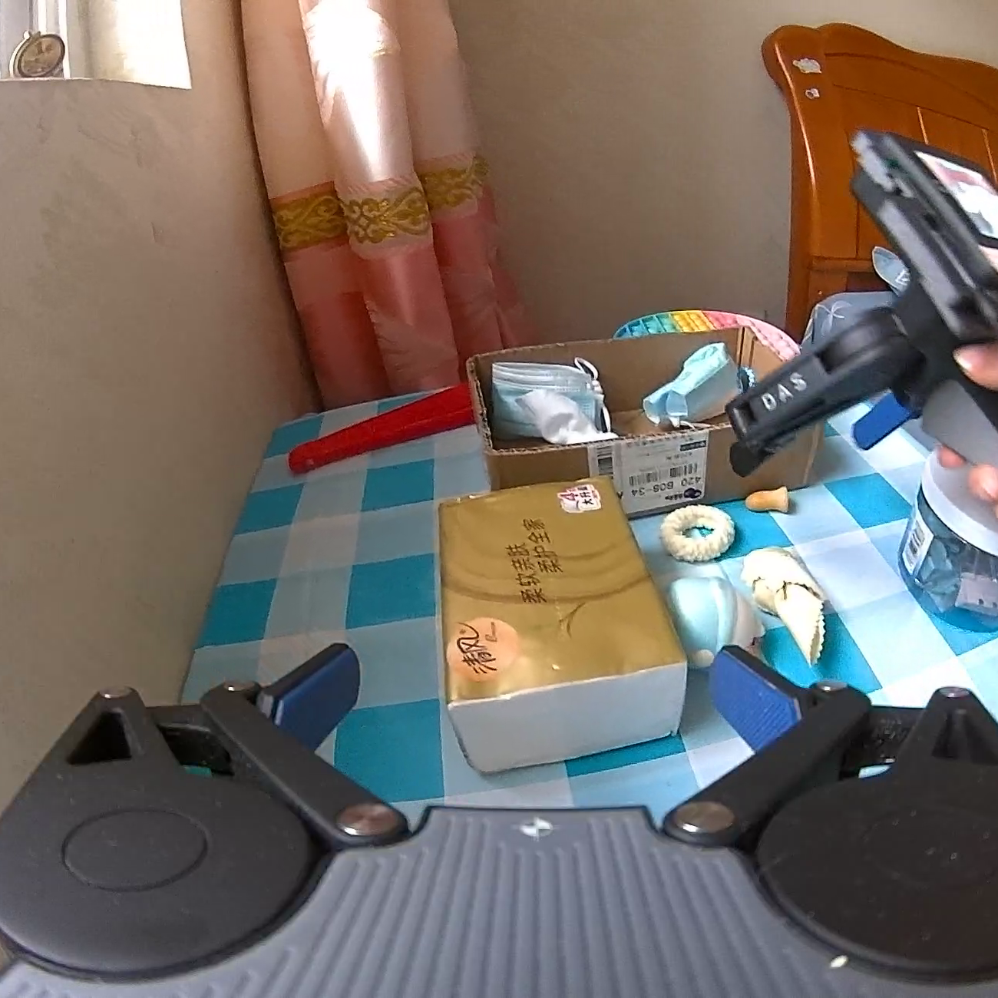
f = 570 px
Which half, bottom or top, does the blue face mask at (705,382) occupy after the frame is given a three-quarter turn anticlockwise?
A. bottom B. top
A
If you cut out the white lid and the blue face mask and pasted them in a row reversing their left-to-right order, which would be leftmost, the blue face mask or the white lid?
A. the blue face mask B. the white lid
B
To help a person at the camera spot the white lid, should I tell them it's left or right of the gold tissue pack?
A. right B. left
A
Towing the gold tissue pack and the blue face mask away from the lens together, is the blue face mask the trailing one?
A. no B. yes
A
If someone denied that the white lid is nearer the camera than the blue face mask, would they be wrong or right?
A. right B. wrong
B
